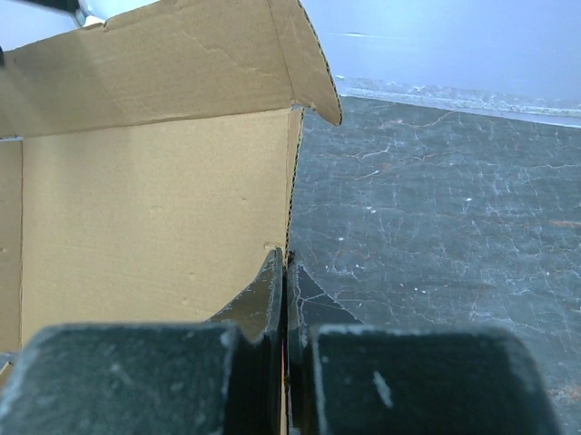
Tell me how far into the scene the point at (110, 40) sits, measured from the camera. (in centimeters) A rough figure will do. I'd say 19 centimeters.
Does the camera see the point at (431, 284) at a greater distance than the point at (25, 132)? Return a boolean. True
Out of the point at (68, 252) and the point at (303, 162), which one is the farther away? The point at (303, 162) is further away.
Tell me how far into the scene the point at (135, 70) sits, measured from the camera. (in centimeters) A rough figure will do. It's 20 centimeters away.
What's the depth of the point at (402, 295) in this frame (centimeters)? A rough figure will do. Its depth is about 34 centimeters.
